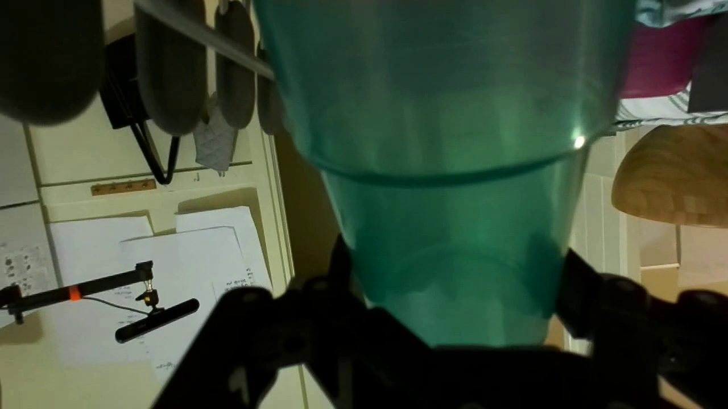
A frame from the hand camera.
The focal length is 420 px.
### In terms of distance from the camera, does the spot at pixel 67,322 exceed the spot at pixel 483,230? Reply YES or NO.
YES

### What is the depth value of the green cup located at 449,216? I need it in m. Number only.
0.10

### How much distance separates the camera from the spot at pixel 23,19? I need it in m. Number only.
0.08

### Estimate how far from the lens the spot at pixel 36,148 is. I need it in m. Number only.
2.05

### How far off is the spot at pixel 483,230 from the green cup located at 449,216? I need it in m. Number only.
0.01

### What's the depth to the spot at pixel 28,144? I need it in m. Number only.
2.05

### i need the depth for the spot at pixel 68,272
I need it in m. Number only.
2.12

